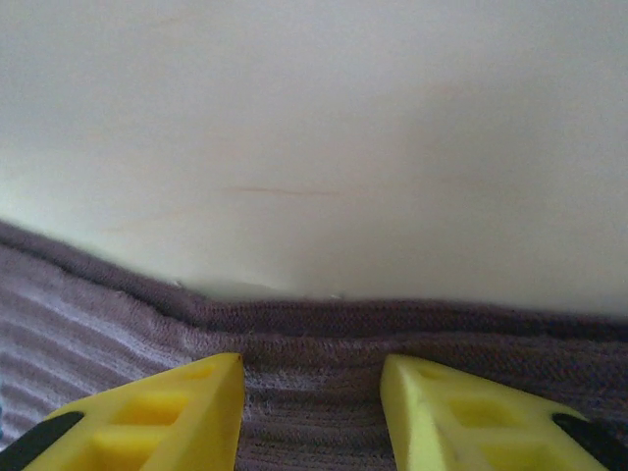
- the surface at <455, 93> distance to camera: 7.7 cm
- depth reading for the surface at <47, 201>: 12.5 cm
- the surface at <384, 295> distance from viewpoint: 9.2 cm
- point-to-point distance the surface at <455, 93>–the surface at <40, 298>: 14.1 cm
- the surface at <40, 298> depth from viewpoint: 13.0 cm
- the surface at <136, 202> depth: 11.2 cm
